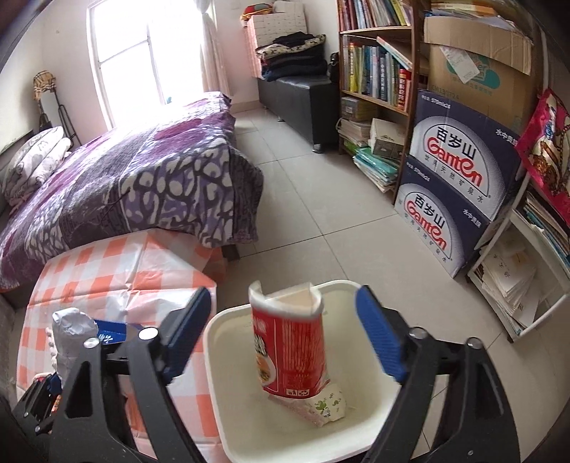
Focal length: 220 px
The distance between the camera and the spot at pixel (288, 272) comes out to 61 centimetres.
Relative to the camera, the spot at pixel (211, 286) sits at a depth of 33 centimetres.
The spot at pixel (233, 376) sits 27 centimetres from the camera.
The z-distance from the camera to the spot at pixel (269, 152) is 120 centimetres.
